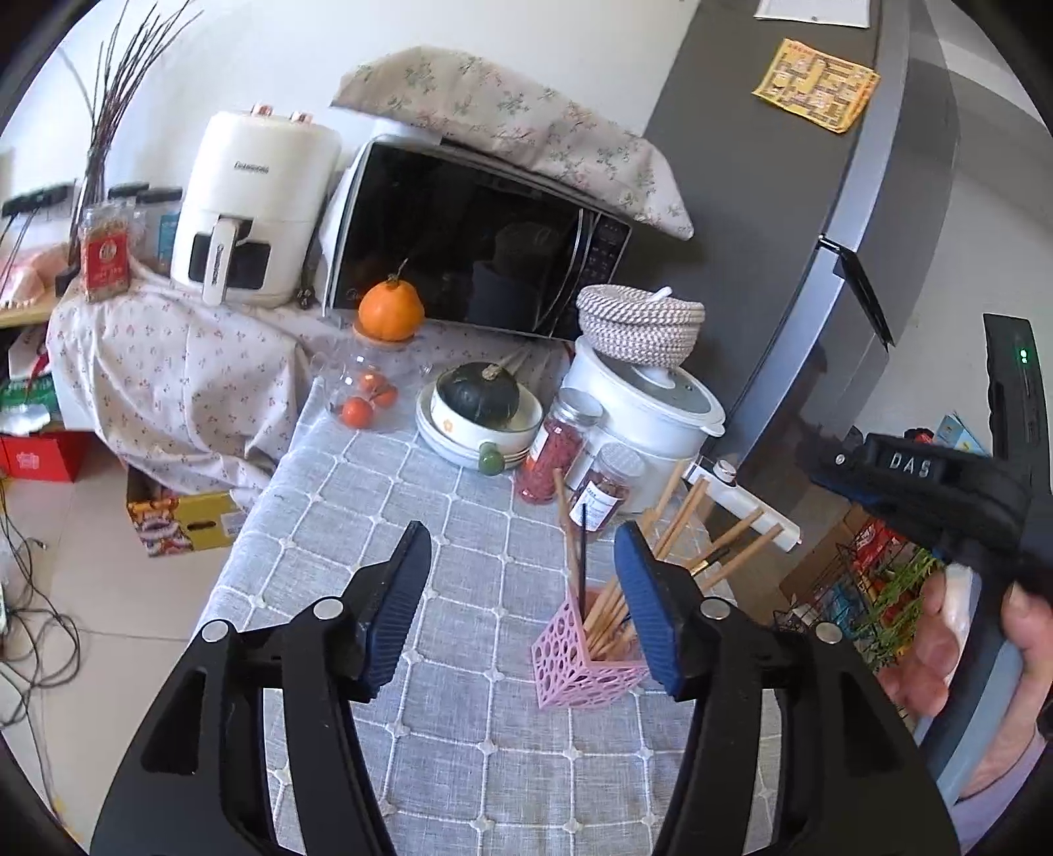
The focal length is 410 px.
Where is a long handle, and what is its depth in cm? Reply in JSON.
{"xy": [224, 233], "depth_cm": 36.1}
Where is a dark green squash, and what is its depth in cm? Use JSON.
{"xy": [480, 394], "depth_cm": 51.4}
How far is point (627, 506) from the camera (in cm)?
54.4
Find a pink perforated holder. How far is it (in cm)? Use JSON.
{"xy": [568, 679], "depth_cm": 26.4}
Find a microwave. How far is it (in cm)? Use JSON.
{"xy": [499, 247], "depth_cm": 56.3}
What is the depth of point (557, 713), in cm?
29.3
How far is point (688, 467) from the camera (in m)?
0.542
